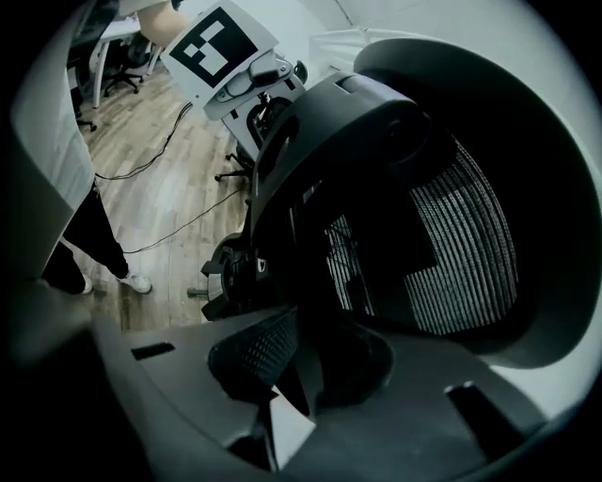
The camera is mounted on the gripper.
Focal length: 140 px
the spot at pixel (229, 133) camera range:
143 centimetres
estimated 3D distance, the spot at pixel (210, 310) to the spot at pixel (229, 133):
196 centimetres
depth reading for the spot at pixel (210, 310):
45 centimetres
